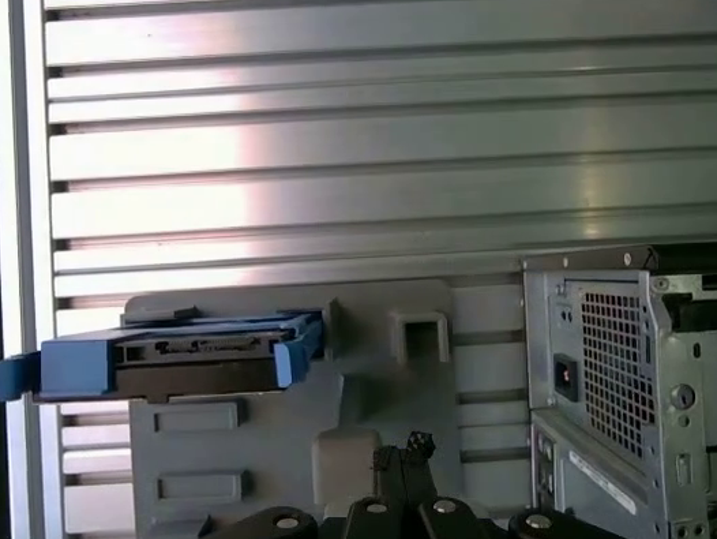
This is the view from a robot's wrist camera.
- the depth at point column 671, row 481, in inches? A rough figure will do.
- Approximately 8 in
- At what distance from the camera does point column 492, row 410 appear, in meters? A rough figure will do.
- Approximately 0.37 m
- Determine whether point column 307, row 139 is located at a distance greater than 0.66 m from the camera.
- No
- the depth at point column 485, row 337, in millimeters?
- Approximately 368 mm
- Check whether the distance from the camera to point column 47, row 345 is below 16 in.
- Yes
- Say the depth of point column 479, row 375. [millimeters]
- Approximately 366 mm
